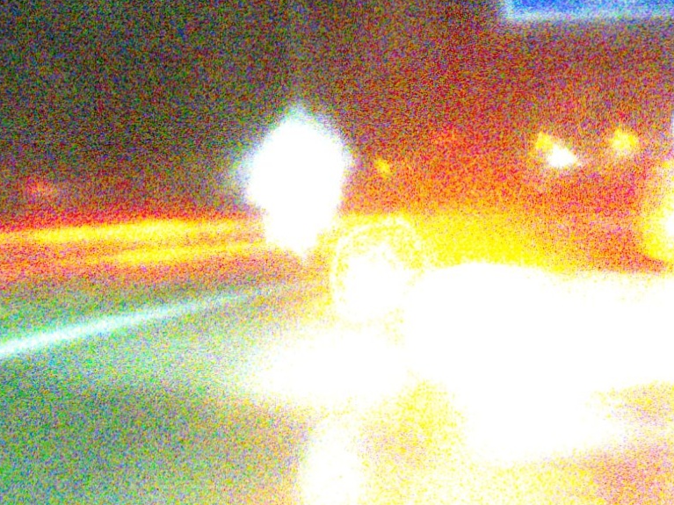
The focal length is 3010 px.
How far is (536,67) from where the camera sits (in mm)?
61430

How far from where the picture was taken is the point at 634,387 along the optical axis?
48.8 feet

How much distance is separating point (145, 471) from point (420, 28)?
46.0 m

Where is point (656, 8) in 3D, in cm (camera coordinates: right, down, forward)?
(640, -487, 6094)

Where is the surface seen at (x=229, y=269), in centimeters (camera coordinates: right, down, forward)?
(-220, 35, 6202)

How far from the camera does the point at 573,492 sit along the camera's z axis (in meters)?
14.8

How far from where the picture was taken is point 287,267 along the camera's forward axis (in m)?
62.1

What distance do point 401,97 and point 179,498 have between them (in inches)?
1856

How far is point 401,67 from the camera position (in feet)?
203

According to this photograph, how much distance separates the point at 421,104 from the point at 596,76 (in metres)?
3.58

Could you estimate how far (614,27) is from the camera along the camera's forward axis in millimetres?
61110

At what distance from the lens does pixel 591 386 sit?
14861mm

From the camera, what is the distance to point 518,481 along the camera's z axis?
14.8 meters

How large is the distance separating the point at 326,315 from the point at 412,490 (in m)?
46.6

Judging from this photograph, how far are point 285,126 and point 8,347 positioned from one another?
3295 centimetres

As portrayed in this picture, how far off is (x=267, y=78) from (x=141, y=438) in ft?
145

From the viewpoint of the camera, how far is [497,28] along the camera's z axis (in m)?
61.4

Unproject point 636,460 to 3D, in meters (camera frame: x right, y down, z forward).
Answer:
(1.46, 1.01, 14.86)
